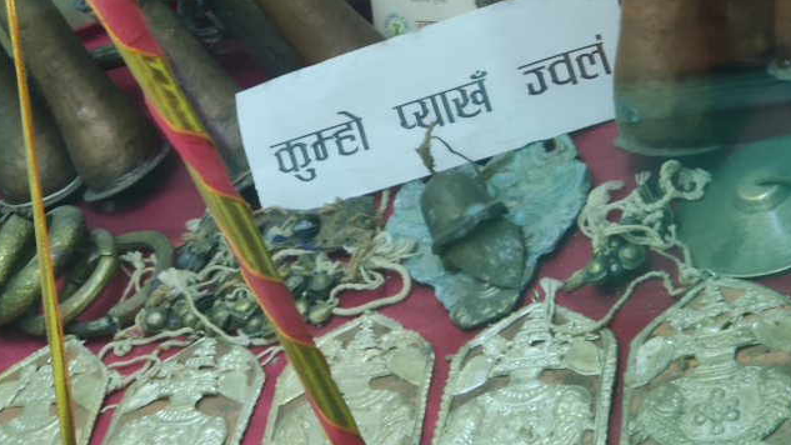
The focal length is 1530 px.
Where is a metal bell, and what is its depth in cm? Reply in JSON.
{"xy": [472, 229], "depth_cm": 89.0}
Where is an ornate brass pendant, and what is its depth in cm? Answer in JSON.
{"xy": [720, 385], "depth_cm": 76.7}
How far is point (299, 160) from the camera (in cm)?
95.6
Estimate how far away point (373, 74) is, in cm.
95.4
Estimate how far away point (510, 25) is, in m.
0.936
